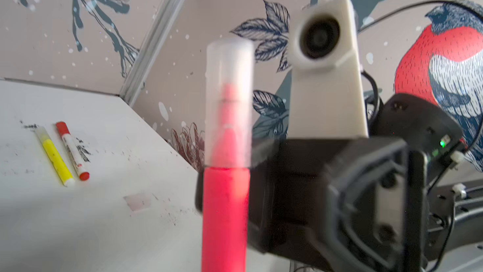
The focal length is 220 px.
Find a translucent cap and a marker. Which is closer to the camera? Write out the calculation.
Translucent cap: at (230, 52), depth ≈ 6.5 cm
Marker: at (61, 127), depth ≈ 42.7 cm
Compare the depths: 6.5 < 42.7
Closer to the camera: translucent cap
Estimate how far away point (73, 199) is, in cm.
34.1
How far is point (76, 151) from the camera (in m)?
0.397
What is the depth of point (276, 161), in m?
0.140
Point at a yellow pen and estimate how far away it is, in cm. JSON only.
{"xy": [64, 172], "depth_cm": 35.1}
